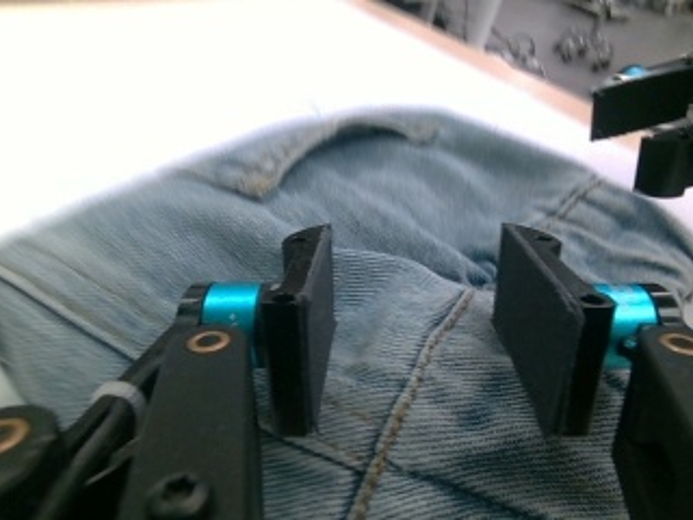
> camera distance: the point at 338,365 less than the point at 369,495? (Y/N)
N
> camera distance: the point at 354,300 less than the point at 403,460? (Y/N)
N
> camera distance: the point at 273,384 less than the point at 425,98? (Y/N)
Y
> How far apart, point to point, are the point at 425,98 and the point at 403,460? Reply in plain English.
The point at 425,98 and the point at 403,460 sit about 296 mm from each other.
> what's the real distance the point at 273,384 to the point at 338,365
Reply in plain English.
The direct distance between the point at 273,384 and the point at 338,365 works out to 33 mm.
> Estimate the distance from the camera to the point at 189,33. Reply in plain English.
From where the picture was taken, the point at 189,33 is about 342 mm away.
